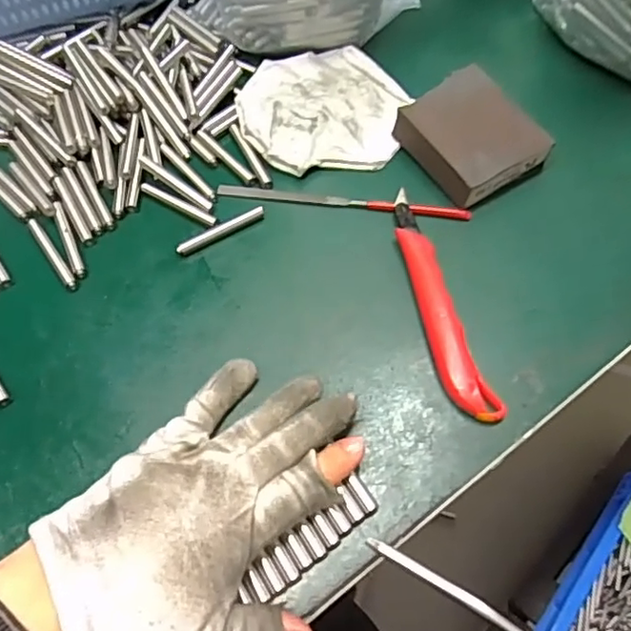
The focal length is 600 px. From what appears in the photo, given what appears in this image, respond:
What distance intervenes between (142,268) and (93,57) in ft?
0.53

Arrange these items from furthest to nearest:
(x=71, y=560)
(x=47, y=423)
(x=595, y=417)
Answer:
(x=595, y=417)
(x=47, y=423)
(x=71, y=560)

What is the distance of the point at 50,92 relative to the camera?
0.42 m

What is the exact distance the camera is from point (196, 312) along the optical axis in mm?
351

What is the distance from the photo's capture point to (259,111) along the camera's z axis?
0.40 metres

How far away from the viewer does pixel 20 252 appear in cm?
36.9

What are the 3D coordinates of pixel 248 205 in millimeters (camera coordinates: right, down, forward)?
(-43, -70, 382)

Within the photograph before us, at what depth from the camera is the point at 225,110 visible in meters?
0.41

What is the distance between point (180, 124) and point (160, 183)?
0.05 m

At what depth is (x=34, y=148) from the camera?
406 mm

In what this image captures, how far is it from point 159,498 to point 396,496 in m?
0.11

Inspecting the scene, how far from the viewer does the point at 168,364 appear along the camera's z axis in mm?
336

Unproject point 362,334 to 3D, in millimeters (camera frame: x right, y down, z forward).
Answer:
(27, 11, 343)

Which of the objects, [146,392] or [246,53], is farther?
[246,53]

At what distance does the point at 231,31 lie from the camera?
17.23 inches

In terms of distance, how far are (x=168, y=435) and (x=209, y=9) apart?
0.34 metres

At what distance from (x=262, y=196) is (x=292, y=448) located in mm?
175

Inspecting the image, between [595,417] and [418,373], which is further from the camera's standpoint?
[595,417]

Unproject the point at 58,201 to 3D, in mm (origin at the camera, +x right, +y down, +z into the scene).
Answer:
(-164, -73, 384)

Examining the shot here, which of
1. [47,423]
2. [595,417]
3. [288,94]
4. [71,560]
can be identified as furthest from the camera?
[595,417]

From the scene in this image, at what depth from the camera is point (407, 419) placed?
0.32 m

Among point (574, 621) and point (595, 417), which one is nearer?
point (574, 621)

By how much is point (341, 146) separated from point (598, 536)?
2.353 ft
